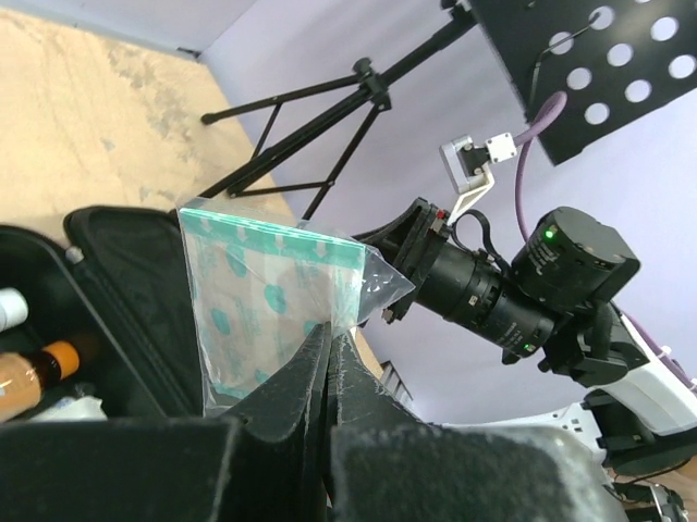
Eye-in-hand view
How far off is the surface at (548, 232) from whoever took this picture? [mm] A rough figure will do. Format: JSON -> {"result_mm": 288}
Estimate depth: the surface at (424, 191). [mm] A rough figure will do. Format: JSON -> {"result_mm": 771}
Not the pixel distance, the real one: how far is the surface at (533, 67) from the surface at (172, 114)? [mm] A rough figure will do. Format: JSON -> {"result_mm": 518}
